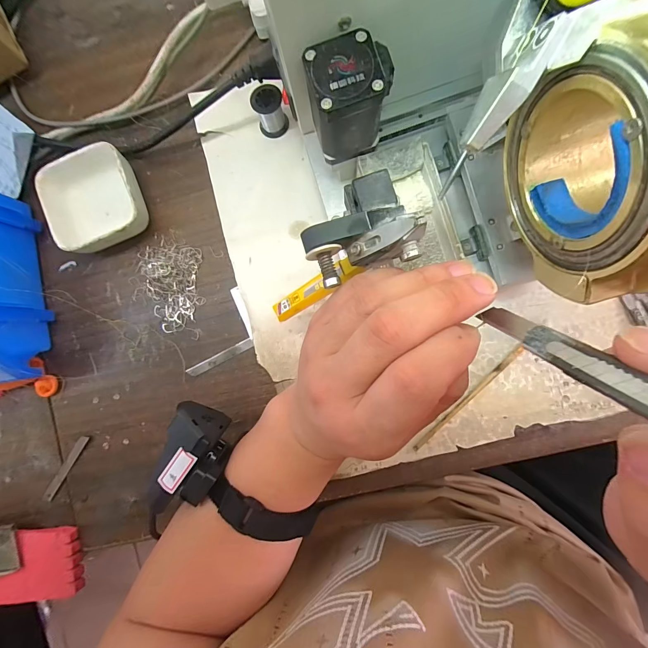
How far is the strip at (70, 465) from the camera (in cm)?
31.6
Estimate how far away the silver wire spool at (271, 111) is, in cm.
28.8
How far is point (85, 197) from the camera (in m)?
0.287
